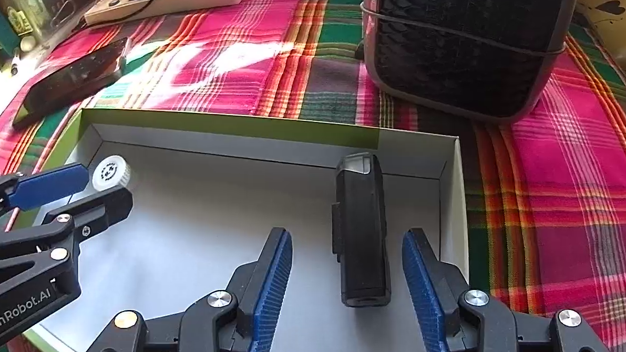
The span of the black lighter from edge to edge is 1 inch.
